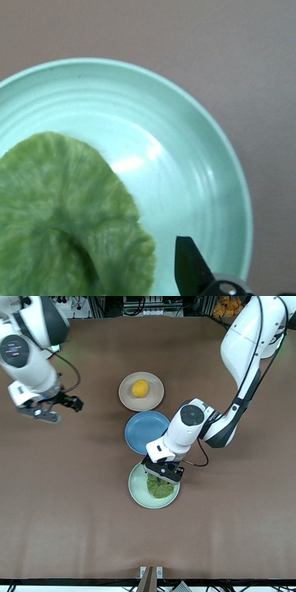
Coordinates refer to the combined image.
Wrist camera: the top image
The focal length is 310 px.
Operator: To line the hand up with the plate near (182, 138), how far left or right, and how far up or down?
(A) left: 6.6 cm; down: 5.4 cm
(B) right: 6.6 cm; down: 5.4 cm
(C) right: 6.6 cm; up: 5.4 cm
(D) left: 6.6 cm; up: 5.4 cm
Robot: C
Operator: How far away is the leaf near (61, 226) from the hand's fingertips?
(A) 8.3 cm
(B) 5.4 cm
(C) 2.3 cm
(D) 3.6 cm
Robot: D
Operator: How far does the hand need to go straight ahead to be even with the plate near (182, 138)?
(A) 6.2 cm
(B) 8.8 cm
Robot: A
